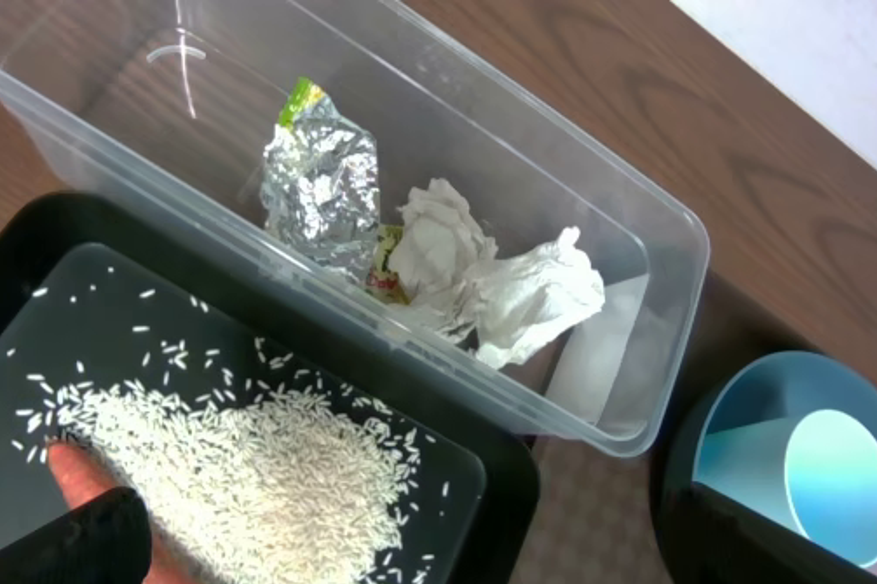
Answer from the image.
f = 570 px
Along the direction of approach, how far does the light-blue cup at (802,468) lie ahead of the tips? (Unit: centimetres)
17.4 cm
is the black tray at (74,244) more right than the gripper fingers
No
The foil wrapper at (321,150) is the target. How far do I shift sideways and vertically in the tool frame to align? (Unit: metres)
0.040 m to the left; 0.021 m up
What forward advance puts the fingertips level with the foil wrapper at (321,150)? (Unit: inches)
8.7 in
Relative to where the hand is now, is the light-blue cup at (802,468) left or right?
Right
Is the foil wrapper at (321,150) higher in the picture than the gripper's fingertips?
Yes
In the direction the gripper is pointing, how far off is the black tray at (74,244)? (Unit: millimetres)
185 mm
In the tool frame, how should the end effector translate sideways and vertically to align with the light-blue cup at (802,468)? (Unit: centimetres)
22.5 cm to the right; 14.3 cm down
